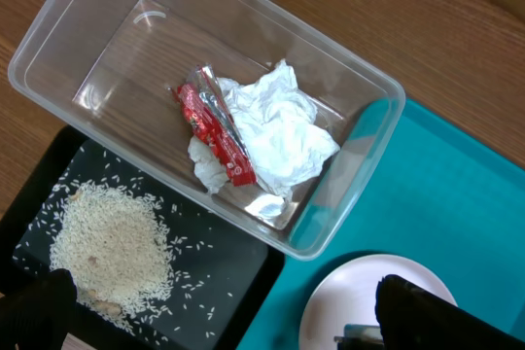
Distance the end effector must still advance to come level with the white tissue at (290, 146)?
Roughly 25.6 centimetres ahead of the tips.
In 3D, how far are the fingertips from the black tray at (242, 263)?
Distance is 27.6 centimetres.
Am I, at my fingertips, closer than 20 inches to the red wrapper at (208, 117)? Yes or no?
yes
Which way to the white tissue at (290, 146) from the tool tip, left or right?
My answer: right.
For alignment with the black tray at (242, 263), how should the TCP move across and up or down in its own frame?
It's 1.7 centimetres right and 17.8 centimetres down.
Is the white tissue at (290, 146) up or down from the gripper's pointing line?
Move the gripper down.
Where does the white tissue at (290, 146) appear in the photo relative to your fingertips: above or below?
In the photo, the white tissue at (290, 146) is above the fingertips.
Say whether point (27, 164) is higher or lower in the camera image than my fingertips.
Point (27, 164) is higher in the camera image.
